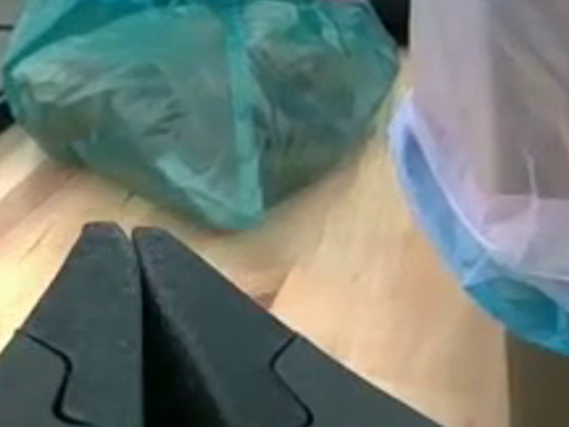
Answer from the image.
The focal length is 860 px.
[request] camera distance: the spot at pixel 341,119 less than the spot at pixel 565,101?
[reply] No.
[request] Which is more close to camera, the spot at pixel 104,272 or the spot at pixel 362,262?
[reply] spot at pixel 104,272
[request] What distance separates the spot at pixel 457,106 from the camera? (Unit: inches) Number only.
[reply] 9.7
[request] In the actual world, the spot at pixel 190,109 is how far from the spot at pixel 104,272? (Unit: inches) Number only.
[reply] 13.4
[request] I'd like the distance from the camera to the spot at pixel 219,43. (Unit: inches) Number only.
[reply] 17.2
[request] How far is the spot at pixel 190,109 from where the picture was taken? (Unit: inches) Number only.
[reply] 16.6
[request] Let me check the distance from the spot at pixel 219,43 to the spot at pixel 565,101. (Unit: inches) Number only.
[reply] 9.3
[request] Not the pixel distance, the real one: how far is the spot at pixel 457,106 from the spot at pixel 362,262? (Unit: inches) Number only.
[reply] 6.6
